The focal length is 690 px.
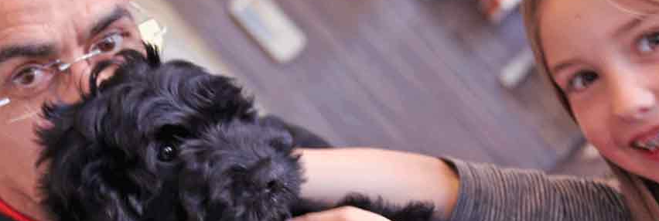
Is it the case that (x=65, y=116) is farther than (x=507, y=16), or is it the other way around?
(x=507, y=16)

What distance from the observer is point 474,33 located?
2.45 meters

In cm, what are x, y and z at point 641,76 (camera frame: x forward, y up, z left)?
(98, 5, -46)

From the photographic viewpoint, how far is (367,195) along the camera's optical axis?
1049 millimetres

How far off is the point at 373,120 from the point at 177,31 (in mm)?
743

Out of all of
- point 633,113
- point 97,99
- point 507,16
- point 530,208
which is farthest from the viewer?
point 507,16

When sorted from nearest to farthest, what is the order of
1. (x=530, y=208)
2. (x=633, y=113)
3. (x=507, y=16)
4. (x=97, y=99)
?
(x=97, y=99) < (x=633, y=113) < (x=530, y=208) < (x=507, y=16)

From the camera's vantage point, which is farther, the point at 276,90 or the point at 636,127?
the point at 276,90

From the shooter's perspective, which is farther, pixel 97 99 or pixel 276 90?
pixel 276 90

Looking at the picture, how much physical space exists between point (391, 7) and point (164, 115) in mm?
1793

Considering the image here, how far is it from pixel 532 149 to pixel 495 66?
0.33 meters

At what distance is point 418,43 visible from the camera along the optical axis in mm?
2447

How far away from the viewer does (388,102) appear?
242cm

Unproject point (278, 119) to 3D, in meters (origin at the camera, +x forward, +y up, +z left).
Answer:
(1.03, -0.01, 0.07)

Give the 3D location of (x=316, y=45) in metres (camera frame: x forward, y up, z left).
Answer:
(2.45, 0.23, 0.04)

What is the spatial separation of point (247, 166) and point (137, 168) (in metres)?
0.12

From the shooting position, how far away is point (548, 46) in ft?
3.54

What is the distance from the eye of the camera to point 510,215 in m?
1.14

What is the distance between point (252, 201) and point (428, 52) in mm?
1742

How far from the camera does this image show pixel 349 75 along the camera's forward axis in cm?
244

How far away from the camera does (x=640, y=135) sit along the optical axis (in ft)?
3.34

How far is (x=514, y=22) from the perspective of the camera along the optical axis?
241 cm

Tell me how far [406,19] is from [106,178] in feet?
5.92
